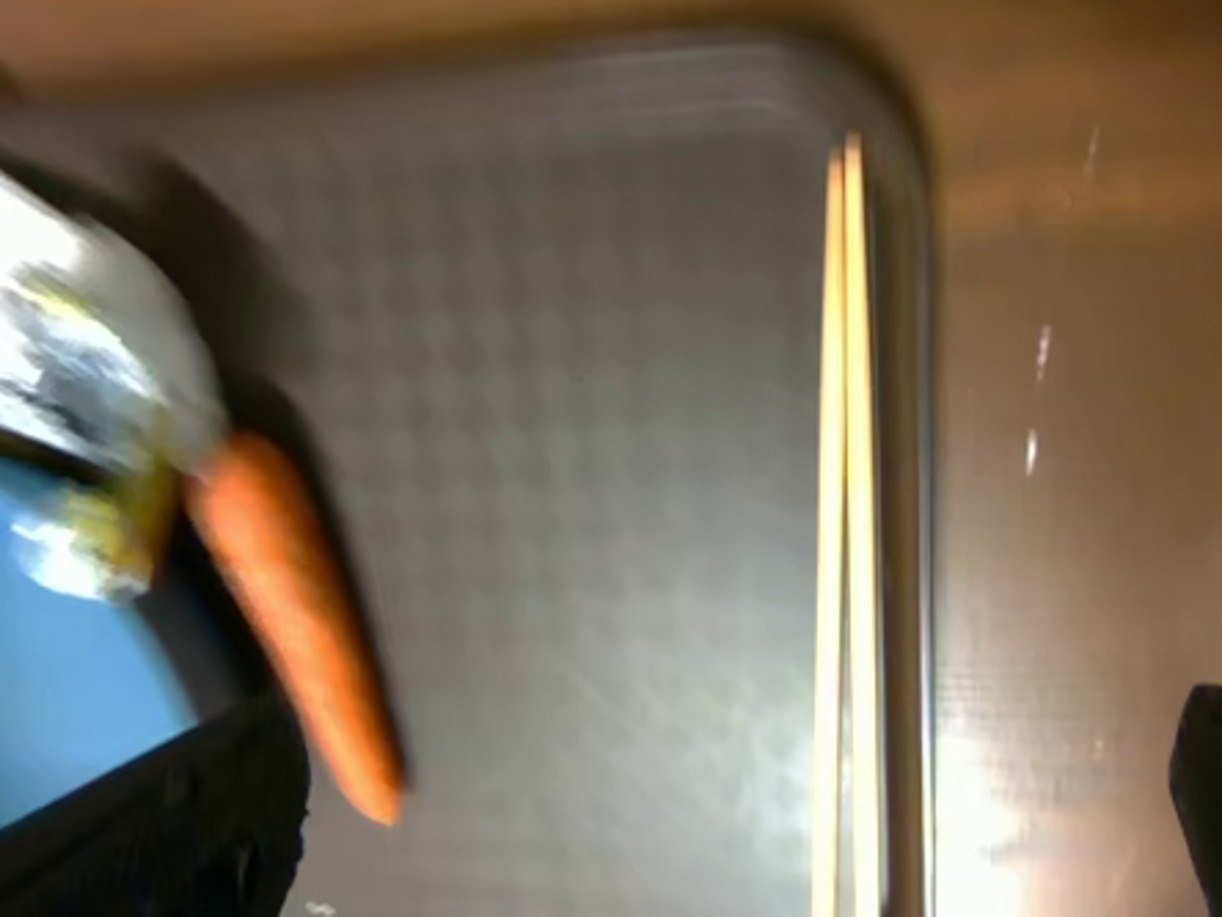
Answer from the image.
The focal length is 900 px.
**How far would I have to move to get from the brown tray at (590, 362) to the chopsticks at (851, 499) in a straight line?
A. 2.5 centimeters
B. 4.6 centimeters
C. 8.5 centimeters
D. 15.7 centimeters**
C.

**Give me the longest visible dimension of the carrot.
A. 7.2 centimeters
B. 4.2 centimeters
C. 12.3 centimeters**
C.

